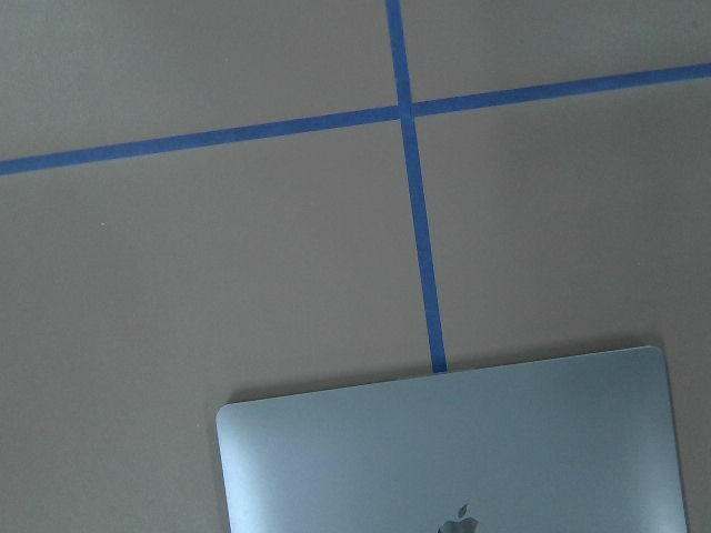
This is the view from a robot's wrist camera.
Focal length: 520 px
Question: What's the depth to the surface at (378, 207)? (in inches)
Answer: 14.2 inches.

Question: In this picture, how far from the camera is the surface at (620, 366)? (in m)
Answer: 0.347 meters.

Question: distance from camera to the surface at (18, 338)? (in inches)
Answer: 14.4 inches.

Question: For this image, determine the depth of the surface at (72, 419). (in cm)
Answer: 36.5 centimeters.

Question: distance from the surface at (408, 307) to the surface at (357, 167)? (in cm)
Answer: 10.4 centimeters.

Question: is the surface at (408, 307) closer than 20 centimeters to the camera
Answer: Nope.

